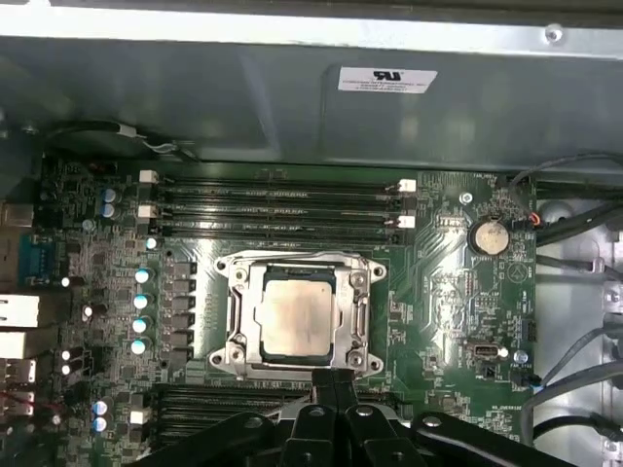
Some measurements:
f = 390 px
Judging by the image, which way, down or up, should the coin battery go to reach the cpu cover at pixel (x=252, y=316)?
down

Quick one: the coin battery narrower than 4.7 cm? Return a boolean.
True

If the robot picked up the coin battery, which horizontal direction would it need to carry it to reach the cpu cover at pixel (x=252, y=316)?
left

